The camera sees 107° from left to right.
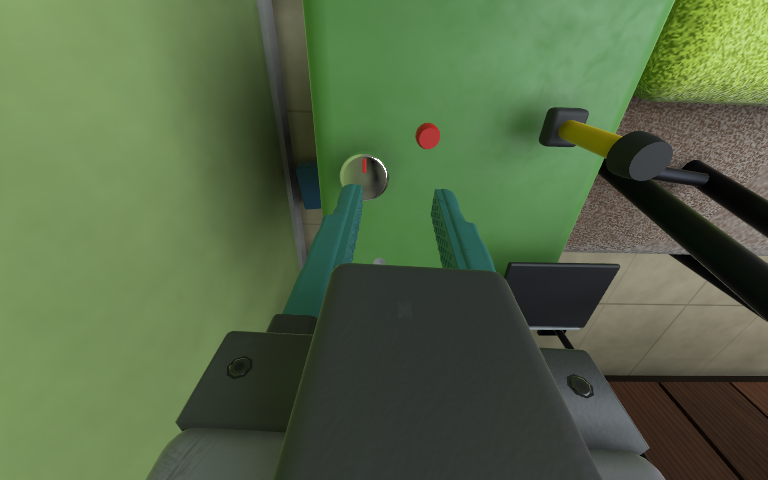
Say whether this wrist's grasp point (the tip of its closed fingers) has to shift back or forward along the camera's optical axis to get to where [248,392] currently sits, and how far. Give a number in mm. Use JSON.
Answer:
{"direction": "back", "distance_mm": 114}

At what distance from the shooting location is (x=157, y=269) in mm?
469

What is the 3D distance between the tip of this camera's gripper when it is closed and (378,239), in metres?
0.277

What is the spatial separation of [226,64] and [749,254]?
3.174ft

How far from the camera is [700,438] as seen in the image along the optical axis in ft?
5.150

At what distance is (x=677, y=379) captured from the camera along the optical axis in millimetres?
1993

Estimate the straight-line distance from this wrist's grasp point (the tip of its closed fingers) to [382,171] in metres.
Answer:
0.170

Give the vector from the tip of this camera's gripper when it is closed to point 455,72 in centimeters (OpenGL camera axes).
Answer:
(7.3, 16.5, -15.7)

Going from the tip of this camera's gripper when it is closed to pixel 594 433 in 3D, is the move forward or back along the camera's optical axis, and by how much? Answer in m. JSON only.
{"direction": "back", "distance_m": 0.117}

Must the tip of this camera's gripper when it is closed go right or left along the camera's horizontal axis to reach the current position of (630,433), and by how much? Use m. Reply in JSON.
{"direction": "right", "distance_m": 0.035}

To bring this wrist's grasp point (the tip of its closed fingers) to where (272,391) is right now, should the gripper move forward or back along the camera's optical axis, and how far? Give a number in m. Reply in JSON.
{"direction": "back", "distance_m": 0.114}

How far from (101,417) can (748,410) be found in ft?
9.734

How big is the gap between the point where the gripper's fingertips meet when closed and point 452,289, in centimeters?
12.4

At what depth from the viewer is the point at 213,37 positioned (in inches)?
24.22

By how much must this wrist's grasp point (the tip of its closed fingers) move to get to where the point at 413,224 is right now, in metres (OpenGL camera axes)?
(0.036, 0.000, -0.262)

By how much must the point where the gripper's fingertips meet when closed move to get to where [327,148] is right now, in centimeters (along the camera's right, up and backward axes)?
(-8.0, 9.4, -20.2)

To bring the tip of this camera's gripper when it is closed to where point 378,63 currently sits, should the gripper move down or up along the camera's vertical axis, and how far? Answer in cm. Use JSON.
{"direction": "up", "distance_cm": 17.2}

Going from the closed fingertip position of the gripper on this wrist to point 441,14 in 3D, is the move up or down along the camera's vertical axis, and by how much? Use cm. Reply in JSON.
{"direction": "up", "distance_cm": 20.9}

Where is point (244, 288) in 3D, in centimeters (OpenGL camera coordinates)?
(-38.1, -13.2, -78.5)

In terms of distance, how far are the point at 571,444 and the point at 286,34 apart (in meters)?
1.187
